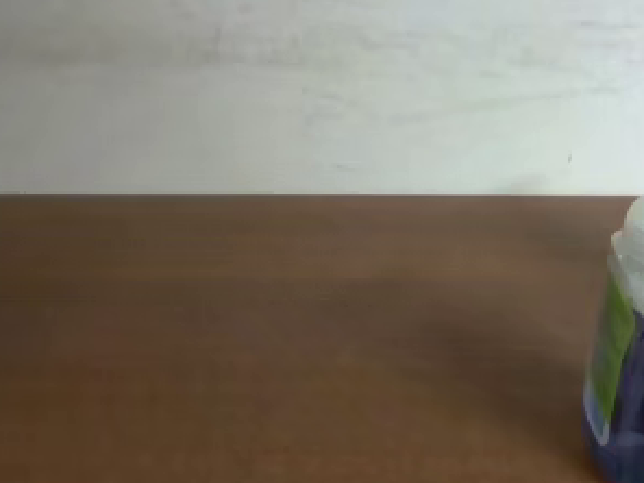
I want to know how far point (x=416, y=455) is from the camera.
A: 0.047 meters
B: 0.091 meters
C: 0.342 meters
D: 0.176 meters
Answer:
C
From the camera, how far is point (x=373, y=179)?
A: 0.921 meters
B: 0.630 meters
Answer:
B
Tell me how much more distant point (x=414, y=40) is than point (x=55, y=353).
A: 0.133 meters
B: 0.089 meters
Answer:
A
